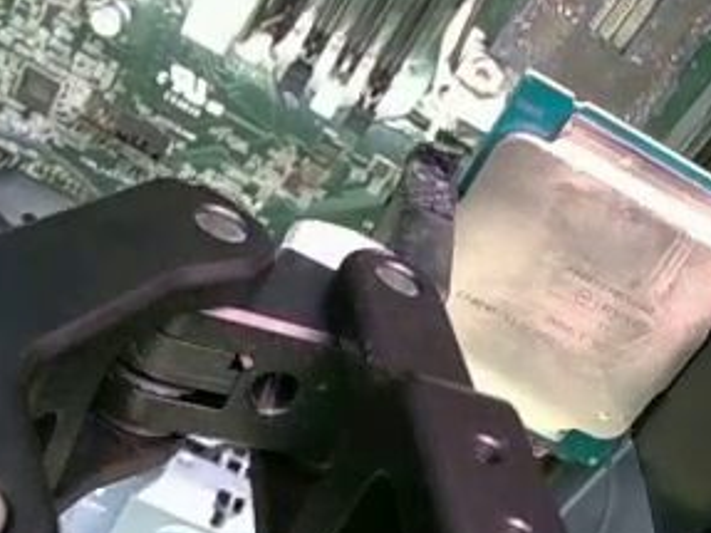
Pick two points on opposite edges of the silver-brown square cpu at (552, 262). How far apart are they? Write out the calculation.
Physical size ≈ 4.2 cm
Edge pixels: (457, 205), (694, 348)
Size in pixels = sqrt((694 - 457)^2 + (348 - 205)^2) = 277 px
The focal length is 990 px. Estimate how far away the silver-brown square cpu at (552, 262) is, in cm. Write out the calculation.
Depth = focal length * physical size / size in pixels = 990 * 4.2 / 277 = 15.0 cm
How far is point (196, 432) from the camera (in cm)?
10.2
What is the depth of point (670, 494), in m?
0.14
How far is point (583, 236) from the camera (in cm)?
13.8
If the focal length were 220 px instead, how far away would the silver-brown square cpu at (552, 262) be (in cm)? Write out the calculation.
Depth = focal length * physical size / size in pixels = 220 * 4.2 / 277 = 3.3 cm
